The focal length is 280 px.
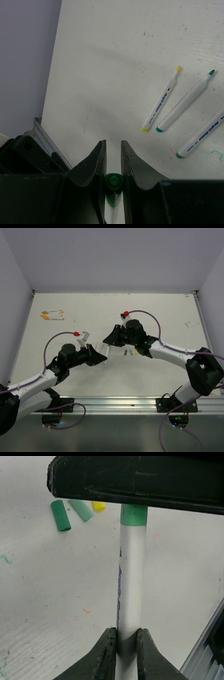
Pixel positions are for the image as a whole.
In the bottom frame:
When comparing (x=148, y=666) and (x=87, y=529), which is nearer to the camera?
(x=148, y=666)

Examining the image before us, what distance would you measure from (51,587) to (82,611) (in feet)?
0.132

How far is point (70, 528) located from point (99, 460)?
203 millimetres

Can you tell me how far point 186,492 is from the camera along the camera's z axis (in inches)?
4.37

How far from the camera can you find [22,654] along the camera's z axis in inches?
9.21

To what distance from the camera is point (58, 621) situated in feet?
0.865

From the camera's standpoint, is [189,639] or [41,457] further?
[189,639]

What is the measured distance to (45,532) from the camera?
281 mm

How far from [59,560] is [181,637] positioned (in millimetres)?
213

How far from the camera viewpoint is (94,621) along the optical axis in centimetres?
29.2

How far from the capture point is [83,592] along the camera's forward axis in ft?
0.959

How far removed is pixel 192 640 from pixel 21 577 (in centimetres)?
27.0

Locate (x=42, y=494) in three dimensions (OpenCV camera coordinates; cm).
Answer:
(-6.8, -7.3, 29.2)

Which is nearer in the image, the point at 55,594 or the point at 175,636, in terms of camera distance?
the point at 55,594

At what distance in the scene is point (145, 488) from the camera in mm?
109

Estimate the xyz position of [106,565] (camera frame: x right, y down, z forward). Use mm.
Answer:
(-6, -3, 324)

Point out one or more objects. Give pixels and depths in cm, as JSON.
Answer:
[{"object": "pen", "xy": [131, 576], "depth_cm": 12.7}]

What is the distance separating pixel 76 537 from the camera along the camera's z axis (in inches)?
12.05
